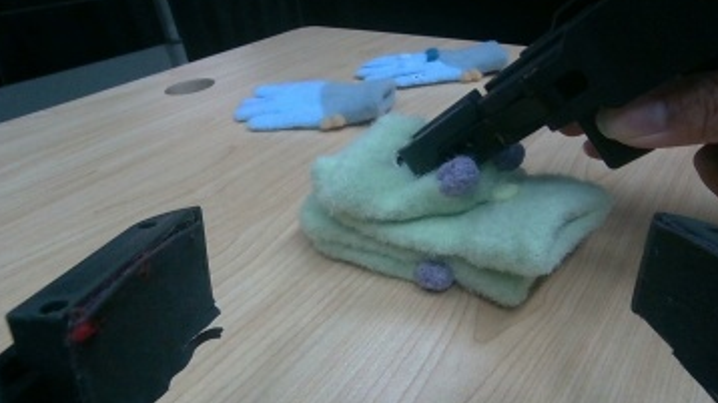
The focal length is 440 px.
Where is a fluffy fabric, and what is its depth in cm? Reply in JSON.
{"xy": [486, 237], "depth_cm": 15.9}
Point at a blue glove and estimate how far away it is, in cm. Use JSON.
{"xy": [311, 105], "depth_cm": 33.7}
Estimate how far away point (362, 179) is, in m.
0.173
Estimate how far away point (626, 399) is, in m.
0.135
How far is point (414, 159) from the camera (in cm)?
17.8
